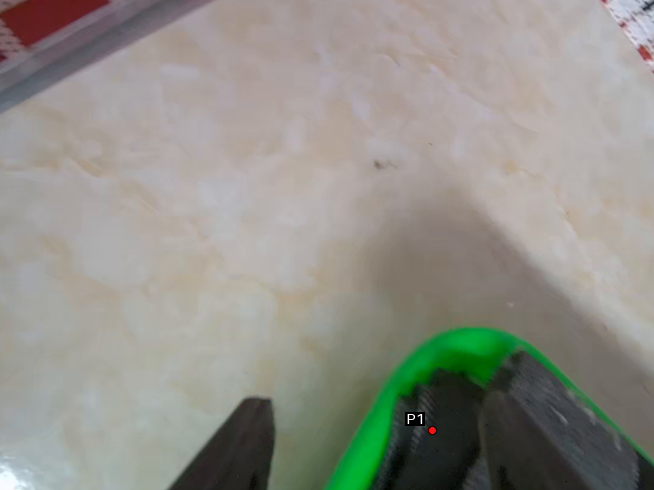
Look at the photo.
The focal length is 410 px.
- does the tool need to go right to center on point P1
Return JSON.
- {"value": true}
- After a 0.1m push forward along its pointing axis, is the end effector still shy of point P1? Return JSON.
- {"value": false}
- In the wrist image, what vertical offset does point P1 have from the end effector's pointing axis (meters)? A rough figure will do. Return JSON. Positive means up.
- {"up_m": -0.09}
